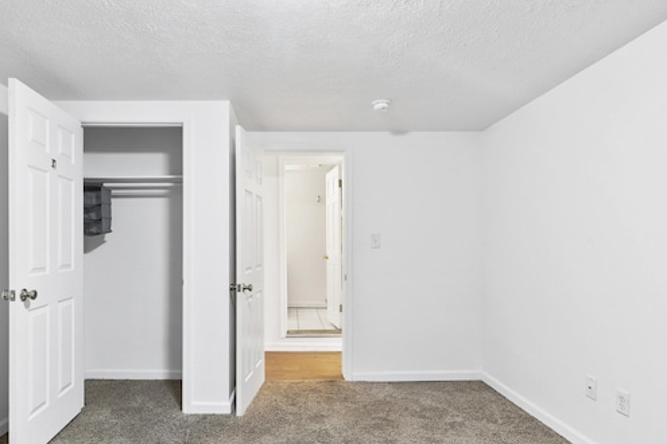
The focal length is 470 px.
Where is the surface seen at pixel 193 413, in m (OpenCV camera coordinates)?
(-0.94, 1.28, 3.00)

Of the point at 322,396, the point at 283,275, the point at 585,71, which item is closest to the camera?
the point at 585,71

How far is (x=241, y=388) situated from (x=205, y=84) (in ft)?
6.35

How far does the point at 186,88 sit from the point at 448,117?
1.92 m

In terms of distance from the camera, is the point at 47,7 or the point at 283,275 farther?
the point at 283,275

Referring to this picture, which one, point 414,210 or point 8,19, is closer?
point 8,19

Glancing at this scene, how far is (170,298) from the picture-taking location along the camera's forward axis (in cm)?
385

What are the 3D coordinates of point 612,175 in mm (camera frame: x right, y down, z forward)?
(1407, -230, 2522)

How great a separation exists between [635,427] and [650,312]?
567mm

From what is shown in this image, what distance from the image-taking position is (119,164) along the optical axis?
379 centimetres

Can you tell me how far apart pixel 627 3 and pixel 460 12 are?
64cm

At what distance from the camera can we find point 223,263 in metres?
3.12

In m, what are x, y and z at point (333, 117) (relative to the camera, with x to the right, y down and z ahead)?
(-0.01, -0.77, 3.55)

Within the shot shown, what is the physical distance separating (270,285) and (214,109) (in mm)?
2348

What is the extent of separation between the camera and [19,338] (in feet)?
7.08

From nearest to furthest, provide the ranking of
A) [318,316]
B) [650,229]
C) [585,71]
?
1. [650,229]
2. [585,71]
3. [318,316]

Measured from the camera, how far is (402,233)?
4.05 metres

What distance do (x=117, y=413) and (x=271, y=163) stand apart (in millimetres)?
2850

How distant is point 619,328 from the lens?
2.44 meters

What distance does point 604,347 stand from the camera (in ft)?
8.34

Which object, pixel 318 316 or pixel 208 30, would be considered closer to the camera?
pixel 208 30

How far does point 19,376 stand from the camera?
2.15 meters

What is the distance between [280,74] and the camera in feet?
8.70
